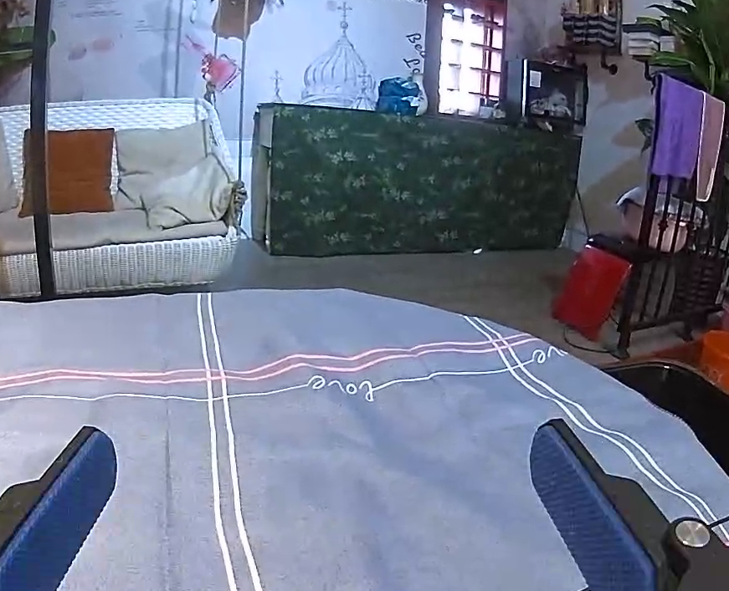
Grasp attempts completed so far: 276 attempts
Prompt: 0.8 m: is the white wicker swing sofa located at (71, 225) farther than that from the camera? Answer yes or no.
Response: Yes.

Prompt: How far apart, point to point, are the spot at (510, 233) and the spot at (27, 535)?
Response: roughly 2.94 m

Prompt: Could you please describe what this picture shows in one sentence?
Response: The picture shows two blue gripper fingers over a grey cloth with white and pink lines, in a room with a white wicker swing seat, a long piece of furniture under a dark green patterned cover, and a black rack with a purple cloth on it.

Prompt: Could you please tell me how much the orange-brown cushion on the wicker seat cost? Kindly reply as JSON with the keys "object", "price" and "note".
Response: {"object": "orange-brown cushion", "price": null, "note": "The price can't be told from the photo."}

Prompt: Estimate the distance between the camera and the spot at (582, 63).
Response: The depth is 2.81 m.

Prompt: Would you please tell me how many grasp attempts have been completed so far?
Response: So far, 276 grasp attempts have been completed.

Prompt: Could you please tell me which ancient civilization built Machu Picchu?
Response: Machu Picchu was built by the Inca civilization.

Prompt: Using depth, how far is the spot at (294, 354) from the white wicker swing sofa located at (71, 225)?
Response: About 1.31 m, straight-line.

